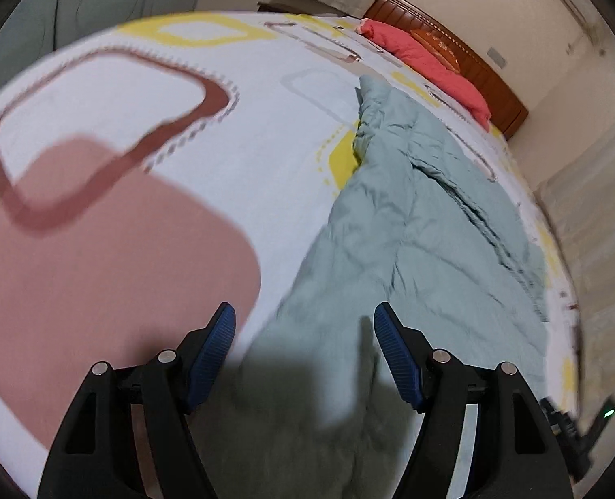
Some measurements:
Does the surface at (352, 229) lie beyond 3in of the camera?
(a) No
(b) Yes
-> b
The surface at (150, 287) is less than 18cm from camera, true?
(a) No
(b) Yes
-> b
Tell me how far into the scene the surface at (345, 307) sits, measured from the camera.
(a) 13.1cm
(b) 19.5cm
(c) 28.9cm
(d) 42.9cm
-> a
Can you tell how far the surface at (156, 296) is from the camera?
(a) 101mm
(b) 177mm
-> a
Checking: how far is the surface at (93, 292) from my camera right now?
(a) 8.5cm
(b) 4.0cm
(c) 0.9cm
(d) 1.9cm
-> a
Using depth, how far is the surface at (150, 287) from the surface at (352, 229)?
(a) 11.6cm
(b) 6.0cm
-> a
